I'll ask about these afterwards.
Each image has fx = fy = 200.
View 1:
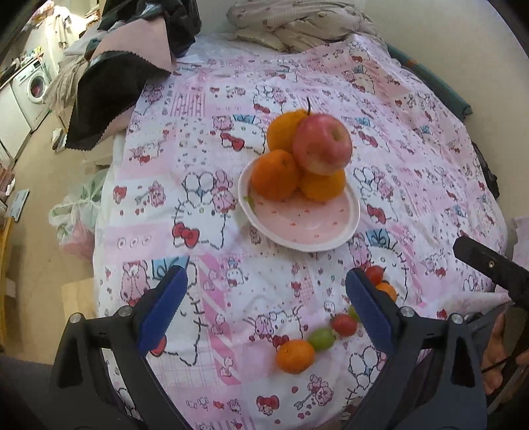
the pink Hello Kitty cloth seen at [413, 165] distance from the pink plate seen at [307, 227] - 38 cm
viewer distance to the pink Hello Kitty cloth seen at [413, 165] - 43 cm
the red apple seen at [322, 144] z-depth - 22 cm
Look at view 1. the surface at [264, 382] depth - 18 cm
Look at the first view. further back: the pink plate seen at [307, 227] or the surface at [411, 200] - The surface at [411, 200]
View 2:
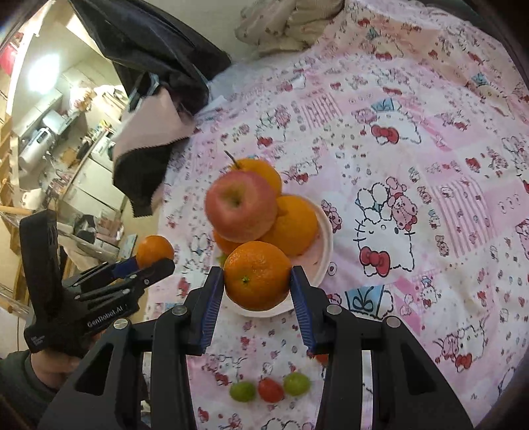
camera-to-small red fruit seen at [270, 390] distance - 19 cm
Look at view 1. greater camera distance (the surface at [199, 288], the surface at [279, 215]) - The surface at [279, 215]
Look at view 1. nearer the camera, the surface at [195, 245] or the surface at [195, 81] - The surface at [195, 245]
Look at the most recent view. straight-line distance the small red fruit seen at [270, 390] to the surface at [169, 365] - 22 cm
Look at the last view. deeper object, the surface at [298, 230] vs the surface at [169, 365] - The surface at [298, 230]
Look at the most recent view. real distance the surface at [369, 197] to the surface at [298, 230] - 12 cm
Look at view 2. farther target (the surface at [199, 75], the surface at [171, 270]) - The surface at [199, 75]
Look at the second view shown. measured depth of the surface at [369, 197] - 26 cm
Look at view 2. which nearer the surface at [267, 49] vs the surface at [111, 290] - The surface at [111, 290]
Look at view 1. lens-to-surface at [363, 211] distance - 34 cm
